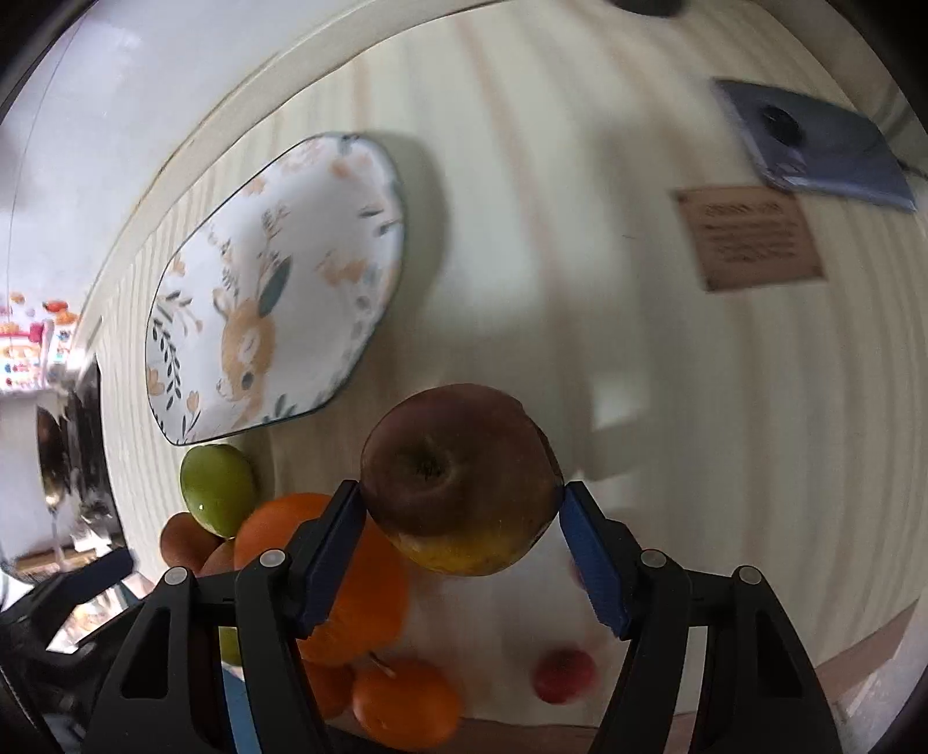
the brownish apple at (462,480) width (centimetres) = 5.5
